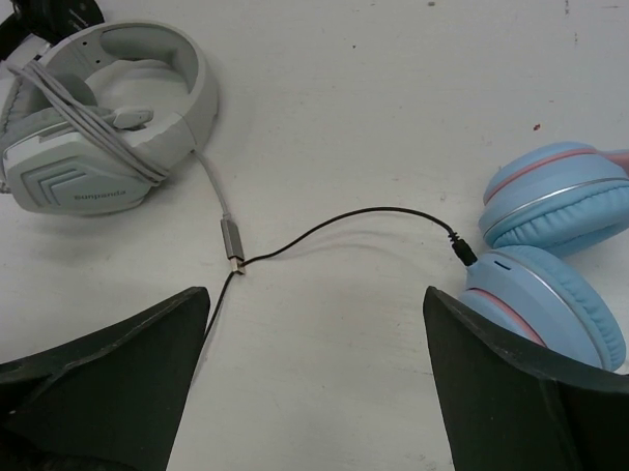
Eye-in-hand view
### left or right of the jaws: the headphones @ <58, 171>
left

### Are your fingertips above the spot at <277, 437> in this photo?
yes

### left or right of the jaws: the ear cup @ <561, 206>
right

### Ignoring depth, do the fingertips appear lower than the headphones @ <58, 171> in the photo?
yes

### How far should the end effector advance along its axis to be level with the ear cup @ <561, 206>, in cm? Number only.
6.7

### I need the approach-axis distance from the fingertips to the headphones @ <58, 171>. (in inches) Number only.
6.2

